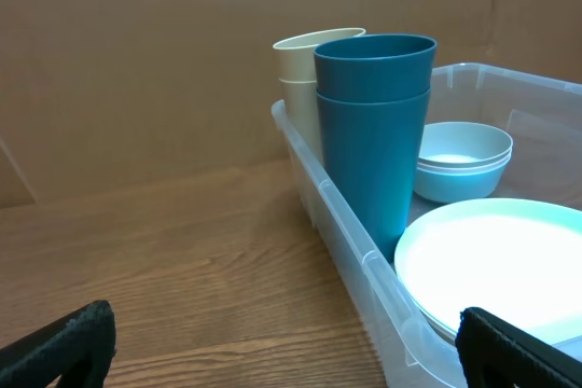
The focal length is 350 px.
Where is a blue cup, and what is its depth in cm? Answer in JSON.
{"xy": [372, 66], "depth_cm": 22.7}
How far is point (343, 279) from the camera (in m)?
0.332
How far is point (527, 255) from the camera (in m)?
0.302
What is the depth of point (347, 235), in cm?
19.5
